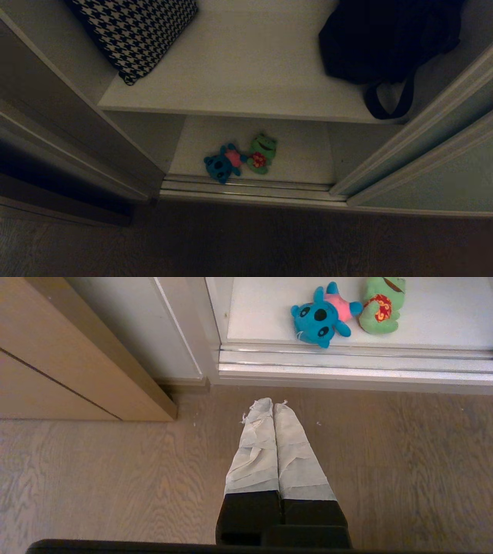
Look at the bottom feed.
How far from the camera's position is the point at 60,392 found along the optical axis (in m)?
0.545

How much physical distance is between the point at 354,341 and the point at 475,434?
17.01 inches

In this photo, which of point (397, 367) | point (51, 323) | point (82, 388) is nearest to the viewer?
point (51, 323)

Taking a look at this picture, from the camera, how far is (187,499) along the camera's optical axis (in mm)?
678

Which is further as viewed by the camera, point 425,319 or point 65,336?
point 425,319

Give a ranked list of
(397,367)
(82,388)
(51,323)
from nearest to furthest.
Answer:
(51,323) → (82,388) → (397,367)

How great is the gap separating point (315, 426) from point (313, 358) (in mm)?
198

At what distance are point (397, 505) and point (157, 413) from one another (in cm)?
67.8

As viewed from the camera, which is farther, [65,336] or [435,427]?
[435,427]

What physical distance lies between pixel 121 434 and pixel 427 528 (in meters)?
0.877

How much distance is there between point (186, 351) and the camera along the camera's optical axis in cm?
59.5

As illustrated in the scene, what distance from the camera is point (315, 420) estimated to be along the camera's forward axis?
0.737 m

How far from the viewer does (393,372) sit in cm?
69.8

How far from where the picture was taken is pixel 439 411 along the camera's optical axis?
729 mm

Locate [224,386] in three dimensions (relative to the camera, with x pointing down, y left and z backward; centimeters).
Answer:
(-9.8, 6.8, -78.9)

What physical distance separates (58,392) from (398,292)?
2.929 feet

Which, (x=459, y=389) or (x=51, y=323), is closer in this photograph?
(x=51, y=323)

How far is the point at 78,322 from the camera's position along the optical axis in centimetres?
33.2

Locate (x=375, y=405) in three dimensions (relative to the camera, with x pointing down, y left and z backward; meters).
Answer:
(-0.035, -0.389, -0.745)

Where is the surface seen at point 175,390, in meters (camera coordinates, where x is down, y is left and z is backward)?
(-0.083, 0.219, -0.776)

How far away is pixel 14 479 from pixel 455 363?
1.310m

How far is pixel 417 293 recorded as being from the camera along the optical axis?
75.9 centimetres

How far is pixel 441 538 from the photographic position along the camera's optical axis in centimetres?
61.9
